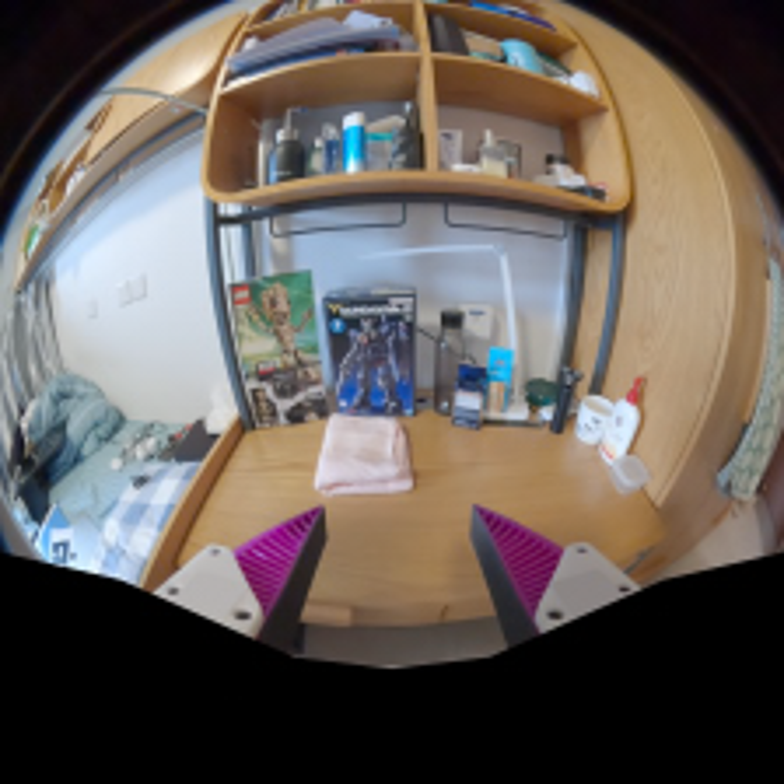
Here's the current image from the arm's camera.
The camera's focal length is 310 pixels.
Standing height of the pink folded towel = 55 millimeters
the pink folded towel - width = 173 millimeters
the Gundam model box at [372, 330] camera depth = 649 millimeters
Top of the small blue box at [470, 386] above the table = 137 millimeters
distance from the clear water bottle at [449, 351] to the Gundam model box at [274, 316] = 408 millimeters
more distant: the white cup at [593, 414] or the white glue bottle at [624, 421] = the white cup
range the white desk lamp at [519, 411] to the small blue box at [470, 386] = 170 millimeters
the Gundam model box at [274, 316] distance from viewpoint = 639 millimeters
